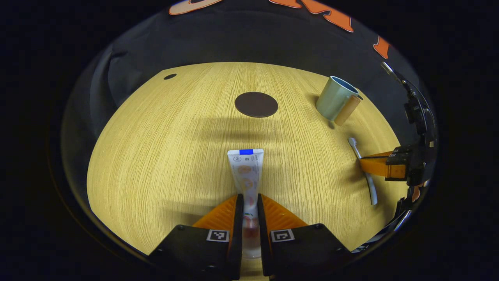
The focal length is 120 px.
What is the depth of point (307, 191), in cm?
16.2
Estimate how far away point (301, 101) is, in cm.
28.8
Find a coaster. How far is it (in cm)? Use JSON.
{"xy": [256, 104], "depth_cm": 26.2}
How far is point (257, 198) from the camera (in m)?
0.12
